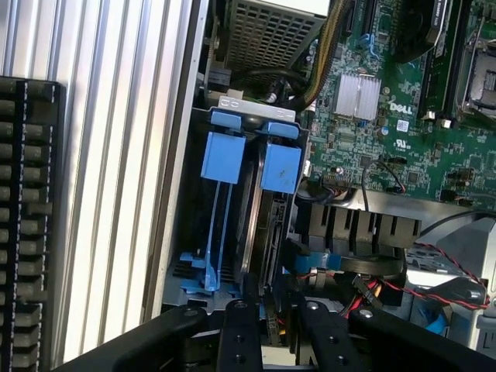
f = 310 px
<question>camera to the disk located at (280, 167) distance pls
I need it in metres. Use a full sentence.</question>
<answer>Relative to the camera, the disk located at (280, 167) sits at a depth of 0.175 m.</answer>
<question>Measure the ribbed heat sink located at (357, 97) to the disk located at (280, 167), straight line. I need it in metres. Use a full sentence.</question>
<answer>The direct distance between the ribbed heat sink located at (357, 97) and the disk located at (280, 167) works out to 0.186 m.</answer>
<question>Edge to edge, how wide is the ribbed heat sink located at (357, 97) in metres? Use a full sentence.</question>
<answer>The real width of the ribbed heat sink located at (357, 97) is roughly 0.045 m.</answer>
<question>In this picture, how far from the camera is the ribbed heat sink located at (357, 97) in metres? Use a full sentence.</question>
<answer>The ribbed heat sink located at (357, 97) lies at roughly 0.313 m from the camera.</answer>
